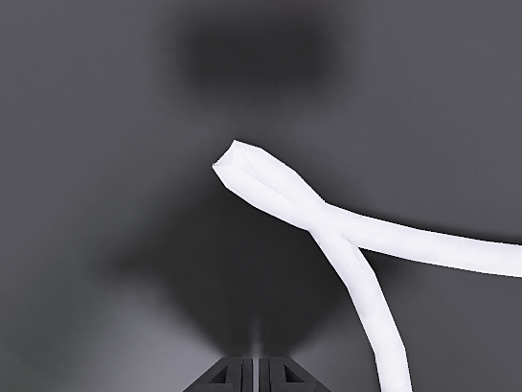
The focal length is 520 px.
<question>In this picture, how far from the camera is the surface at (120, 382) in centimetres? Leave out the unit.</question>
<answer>10.5</answer>
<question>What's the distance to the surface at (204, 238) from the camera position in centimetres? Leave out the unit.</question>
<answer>9.7</answer>
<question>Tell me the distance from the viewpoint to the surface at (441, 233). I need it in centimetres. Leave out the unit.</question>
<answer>9.8</answer>
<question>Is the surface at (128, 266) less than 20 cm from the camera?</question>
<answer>Yes.</answer>
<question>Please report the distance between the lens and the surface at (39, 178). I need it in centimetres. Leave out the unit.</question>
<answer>9.4</answer>
